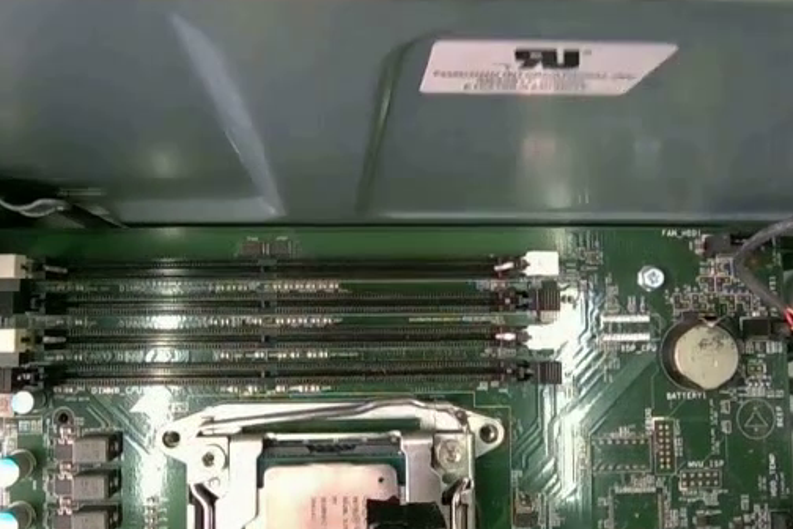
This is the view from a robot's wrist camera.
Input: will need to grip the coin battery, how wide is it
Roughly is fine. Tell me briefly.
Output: About 2 centimeters, judging by the image.
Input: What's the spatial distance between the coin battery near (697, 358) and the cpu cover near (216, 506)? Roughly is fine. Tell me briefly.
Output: Around 15 centimeters.
